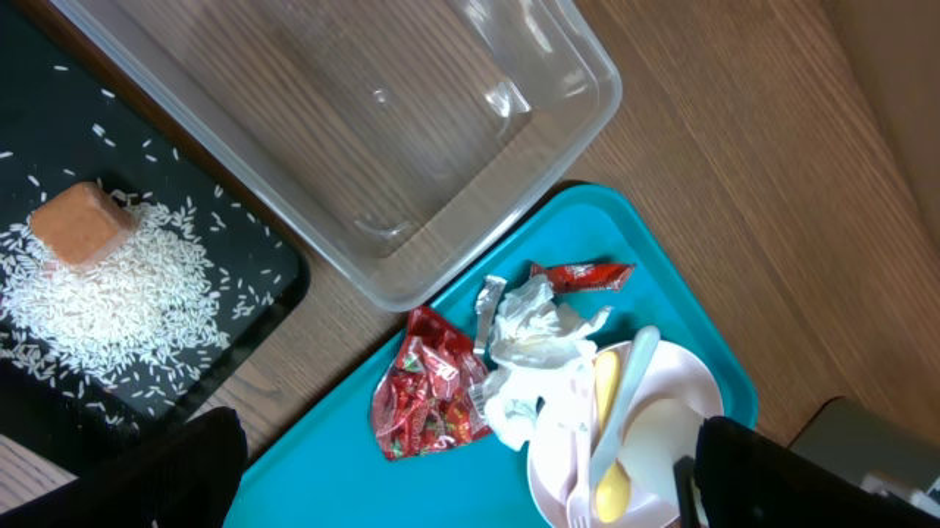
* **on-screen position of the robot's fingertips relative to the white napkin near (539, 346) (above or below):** Below
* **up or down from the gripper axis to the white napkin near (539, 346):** Down
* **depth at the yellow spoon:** 41.3 centimeters
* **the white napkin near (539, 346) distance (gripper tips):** 24.3 centimeters
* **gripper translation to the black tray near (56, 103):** Left by 24.2 centimeters; up by 3.6 centimeters; forward by 21.8 centimeters
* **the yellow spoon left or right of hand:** Right
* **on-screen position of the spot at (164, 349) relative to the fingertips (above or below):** Above
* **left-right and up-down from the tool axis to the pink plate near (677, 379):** Right by 17.6 centimeters; down by 19.4 centimeters
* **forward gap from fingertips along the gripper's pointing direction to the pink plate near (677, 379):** 25.2 centimeters
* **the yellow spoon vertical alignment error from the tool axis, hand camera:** Down by 28.8 centimeters
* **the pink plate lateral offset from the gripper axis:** Right by 17.6 centimeters
